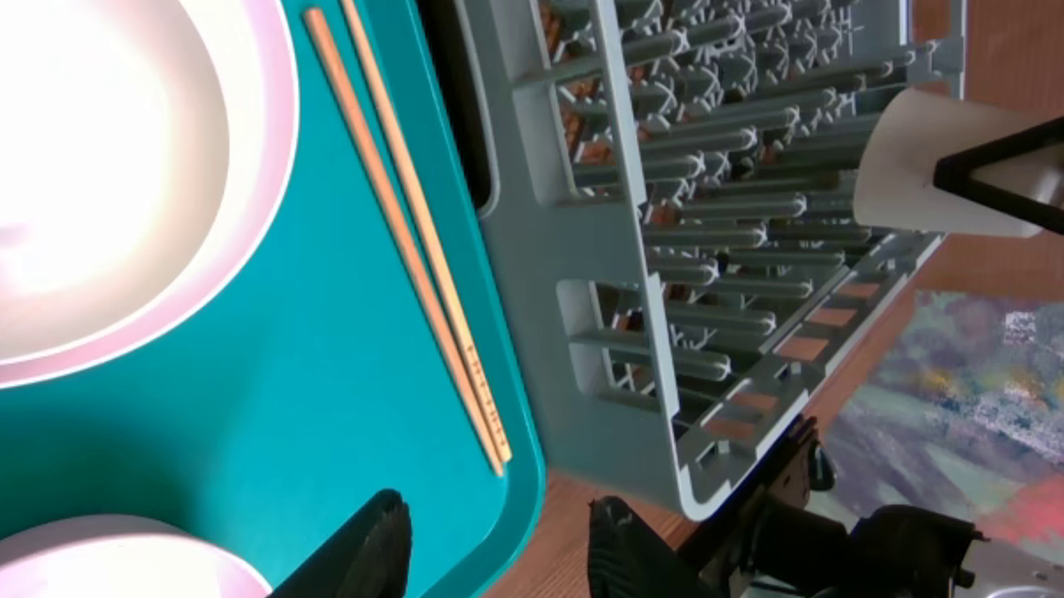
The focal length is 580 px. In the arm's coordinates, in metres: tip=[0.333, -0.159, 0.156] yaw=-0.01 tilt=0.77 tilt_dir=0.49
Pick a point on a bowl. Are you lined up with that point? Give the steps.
Bowl: pixel (117, 120)
Spot straight below the gripper: (222, 363)
Error right in the image ≈ -0.031 m
Error up in the image ≈ 0.085 m
Image right, in the arm's axes = (cos(yaw), sin(yaw)) = (cos(-0.01), sin(-0.01)) = (1.000, -0.010)
Image up, in the arm's axes = (-sin(yaw), cos(yaw)) = (0.010, 1.000)
Move = error right × image right + error up × image up = -0.031 × (1.000, -0.010) + 0.085 × (0.010, 1.000) = (-0.030, 0.085) m
New position = tip + move = (0.333, -0.159) + (-0.030, 0.085) = (0.303, -0.074) m
Distance to move = √((-0.030)² + 0.085²) = 0.090 m
Lined up (within 0.02 m)? 0.090 ≥ 0.02, so no
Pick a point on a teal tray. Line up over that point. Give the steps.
Teal tray: pixel (235, 434)
Spot straight below the gripper: (222, 363)
Error right in the image ≈ 0.003 m
Error up in the image ≈ -0.030 m
Image right, in the arm's axes = (cos(yaw), sin(yaw)) = (cos(-0.01), sin(-0.01)) = (1.000, -0.010)
Image up, in the arm's axes = (-sin(yaw), cos(yaw)) = (0.010, 1.000)
Move = error right × image right + error up × image up = 0.003 × (1.000, -0.010) + (-0.030) × (0.010, 1.000) = (0.003, -0.030) m
New position = tip + move = (0.333, -0.159) + (0.003, -0.030) = (0.336, -0.189) m
Distance to move = √(0.003² + (-0.030)²) = 0.030 m
Lined up before moving (within 0.02 m)? 0.030 ≥ 0.02, so no
